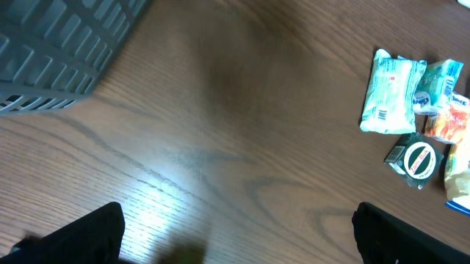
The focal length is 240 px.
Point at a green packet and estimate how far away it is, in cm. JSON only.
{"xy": [413, 158], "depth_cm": 35.5}
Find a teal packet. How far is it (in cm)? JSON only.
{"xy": [431, 99], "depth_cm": 33.4}
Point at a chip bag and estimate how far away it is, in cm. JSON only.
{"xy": [397, 72], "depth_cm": 33.8}
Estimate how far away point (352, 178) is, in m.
0.366
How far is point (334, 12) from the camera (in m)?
0.357
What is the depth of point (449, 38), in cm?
38.8
